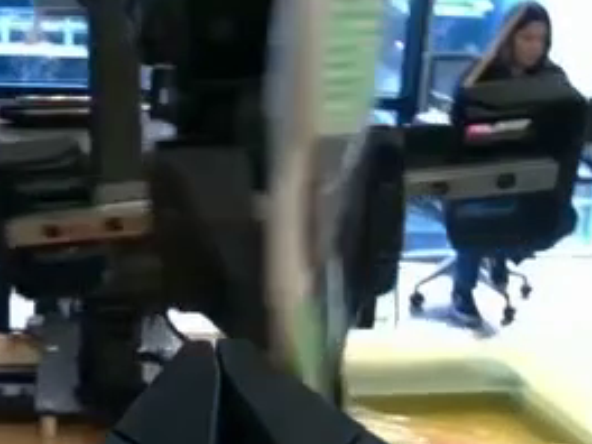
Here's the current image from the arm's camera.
the spot at pixel column 555, row 193 distance to camera:
0.241 m
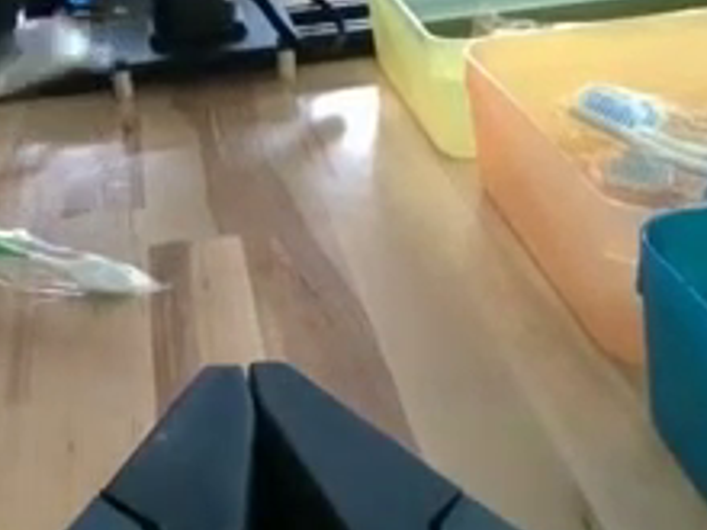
the spot at pixel column 53, row 432 distance to camera:
0.369 m
